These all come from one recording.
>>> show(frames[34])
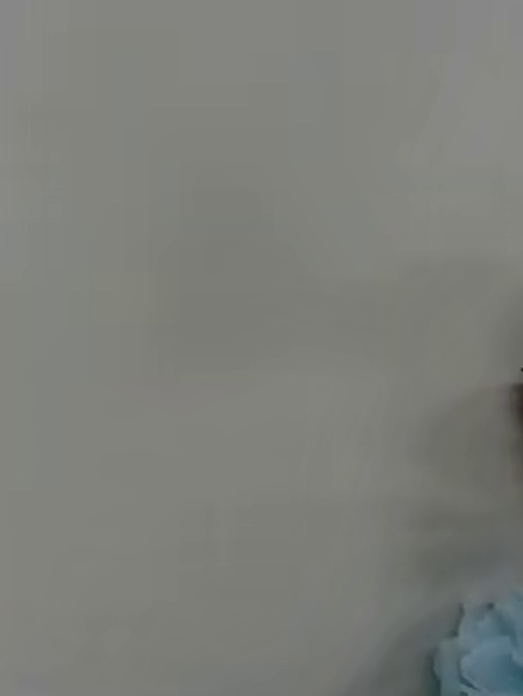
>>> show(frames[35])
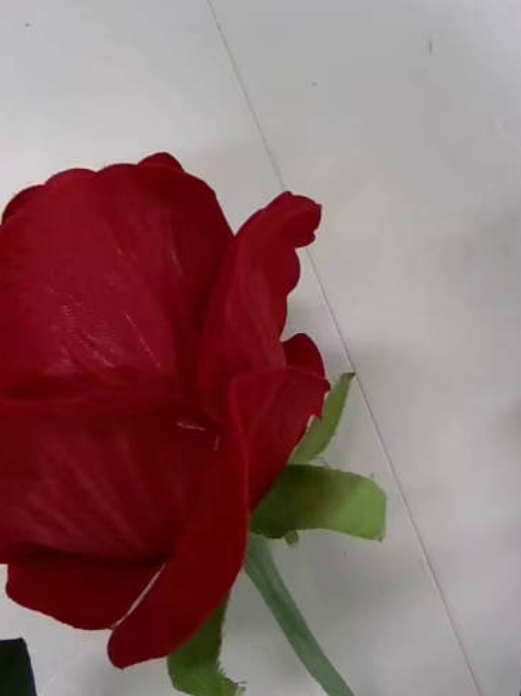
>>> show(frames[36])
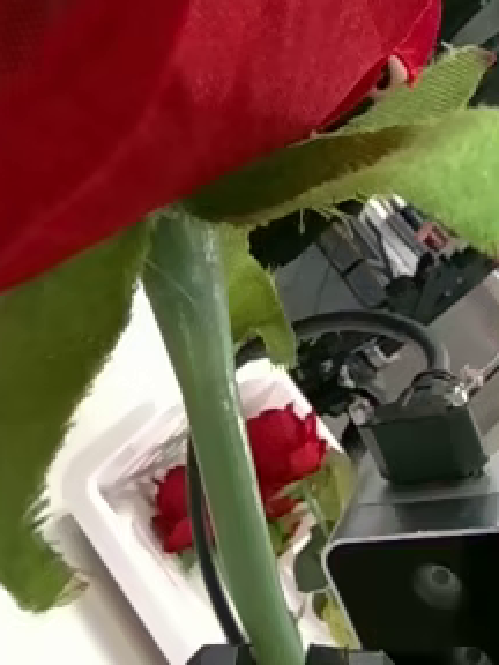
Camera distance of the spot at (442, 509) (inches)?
Roughly 6.3 inches
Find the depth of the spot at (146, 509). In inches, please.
Roughly 30.2 inches
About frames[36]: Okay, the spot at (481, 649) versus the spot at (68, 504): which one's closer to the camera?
The spot at (481, 649)
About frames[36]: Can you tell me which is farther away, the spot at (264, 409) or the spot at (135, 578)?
The spot at (264, 409)
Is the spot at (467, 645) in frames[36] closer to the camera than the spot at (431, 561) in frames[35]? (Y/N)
N
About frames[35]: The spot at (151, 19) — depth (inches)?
Roughly 7.1 inches
